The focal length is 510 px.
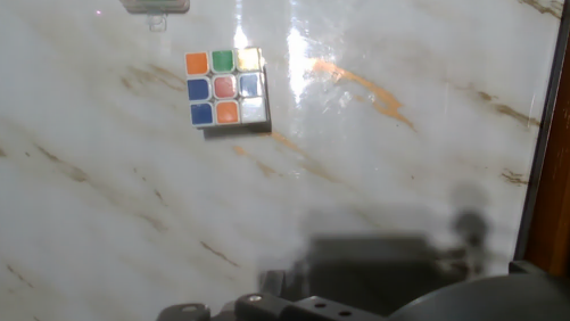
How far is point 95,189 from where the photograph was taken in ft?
1.43

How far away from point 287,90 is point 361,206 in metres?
0.12

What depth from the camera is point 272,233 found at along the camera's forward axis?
430mm

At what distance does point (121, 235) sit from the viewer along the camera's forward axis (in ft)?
1.43

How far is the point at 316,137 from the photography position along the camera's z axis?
42.6 cm

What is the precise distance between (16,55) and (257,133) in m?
0.21

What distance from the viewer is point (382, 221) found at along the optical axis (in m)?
0.43

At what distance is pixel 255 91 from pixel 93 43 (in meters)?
0.15

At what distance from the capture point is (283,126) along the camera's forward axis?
16.81 inches

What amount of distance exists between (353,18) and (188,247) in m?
0.23

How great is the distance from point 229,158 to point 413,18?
191mm

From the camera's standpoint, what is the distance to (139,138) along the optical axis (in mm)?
432

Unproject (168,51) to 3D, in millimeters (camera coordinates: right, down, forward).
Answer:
(-96, -90, 428)

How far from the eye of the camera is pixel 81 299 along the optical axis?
43.9 centimetres

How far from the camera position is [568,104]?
0.40 m

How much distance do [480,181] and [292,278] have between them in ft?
0.58

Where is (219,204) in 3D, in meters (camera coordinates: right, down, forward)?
(-0.055, 0.036, 0.431)

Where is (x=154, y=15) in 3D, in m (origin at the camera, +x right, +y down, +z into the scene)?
(-0.107, -0.119, 0.427)
